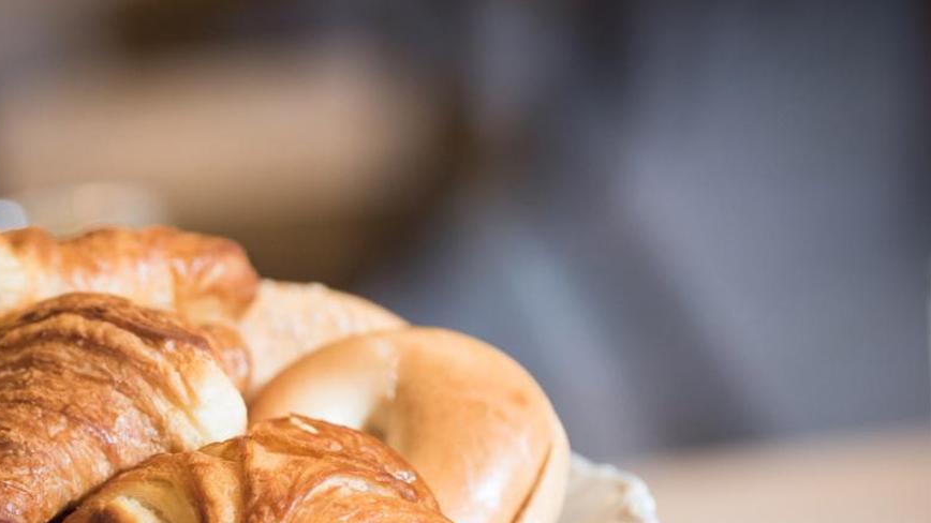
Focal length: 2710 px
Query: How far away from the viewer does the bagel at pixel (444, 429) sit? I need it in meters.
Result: 0.677 meters
